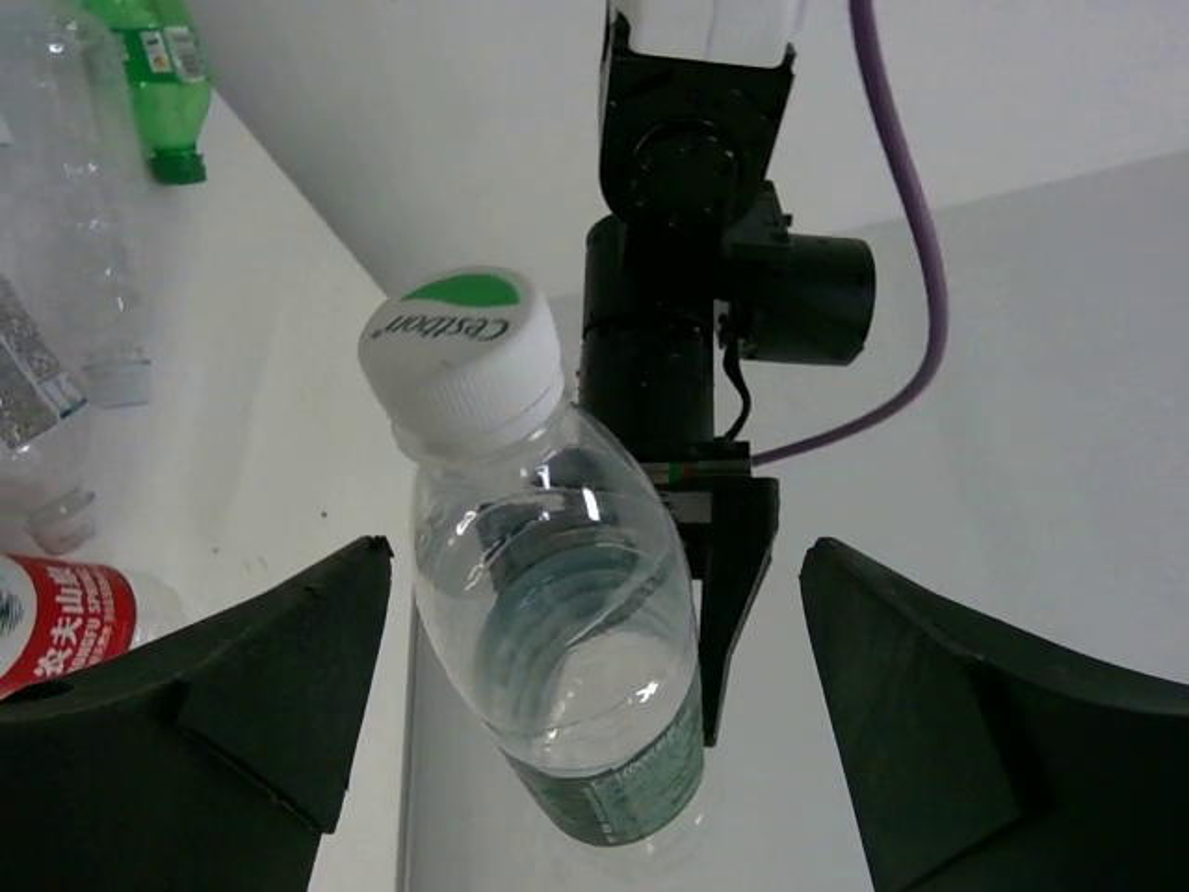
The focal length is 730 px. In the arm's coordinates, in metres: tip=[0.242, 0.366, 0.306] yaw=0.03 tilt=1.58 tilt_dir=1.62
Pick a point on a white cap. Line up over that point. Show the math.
White cap: pixel (443, 367)
Going straight down, the gripper lands at: (594, 561)
Gap right in the picture ≈ -0.055 m
Gap up in the picture ≈ 0.001 m
Picture right, in the arm's axes = (cos(yaw), sin(yaw)) = (cos(0.03), sin(0.03)) = (1.000, 0.030)
Picture up, in the arm's axes = (-sin(yaw), cos(yaw)) = (-0.030, 1.000)
Move = gap right × picture right + gap up × picture up = -0.055 × (1.000, 0.030) + 0.001 × (-0.030, 1.000) = (-0.055, -0.001) m
New position = tip + move = (0.242, 0.366) + (-0.055, -0.001) = (0.187, 0.365) m
Length of the move = √((-0.055)² + (-0.001)²) = 0.055 m
Lined up before the move (within 0.02 m)? 0.055 ≥ 0.02, so no
